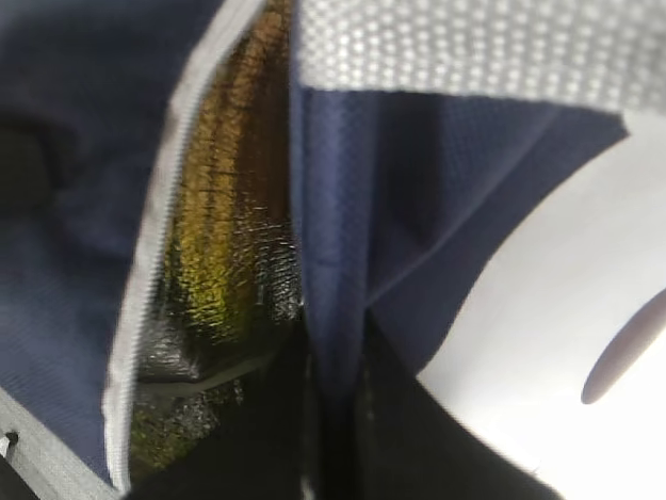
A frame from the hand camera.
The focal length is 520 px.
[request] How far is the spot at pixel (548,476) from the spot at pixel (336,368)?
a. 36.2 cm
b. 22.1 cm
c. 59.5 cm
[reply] b.
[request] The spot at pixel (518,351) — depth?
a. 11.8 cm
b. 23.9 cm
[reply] b.
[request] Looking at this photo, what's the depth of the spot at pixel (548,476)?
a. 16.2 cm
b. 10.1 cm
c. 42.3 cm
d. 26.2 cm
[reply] d.
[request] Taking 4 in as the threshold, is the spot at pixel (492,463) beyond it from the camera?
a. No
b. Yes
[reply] a.
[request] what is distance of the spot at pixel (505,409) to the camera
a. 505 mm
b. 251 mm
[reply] b.
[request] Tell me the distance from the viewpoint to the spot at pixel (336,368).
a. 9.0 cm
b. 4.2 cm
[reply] a.
